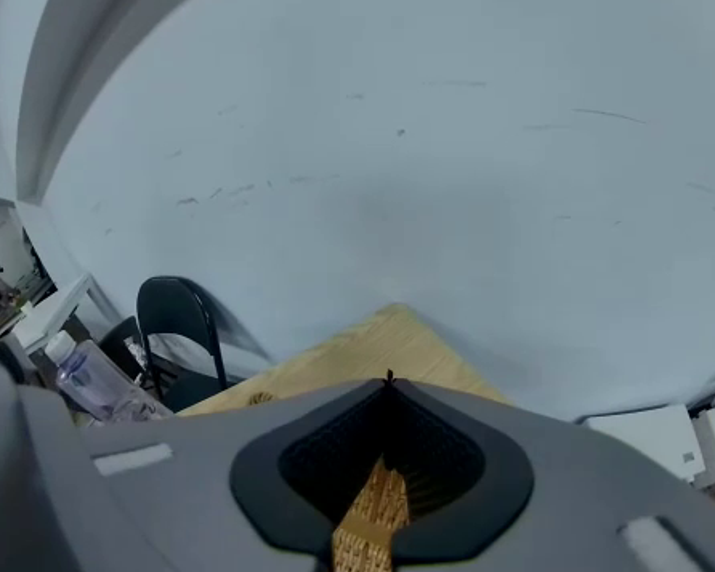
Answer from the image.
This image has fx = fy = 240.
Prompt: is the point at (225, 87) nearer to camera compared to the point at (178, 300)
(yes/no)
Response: yes

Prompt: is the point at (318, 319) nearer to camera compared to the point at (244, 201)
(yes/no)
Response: no

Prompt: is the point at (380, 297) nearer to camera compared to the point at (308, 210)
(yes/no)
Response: no

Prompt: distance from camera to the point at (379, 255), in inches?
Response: 15.0 inches

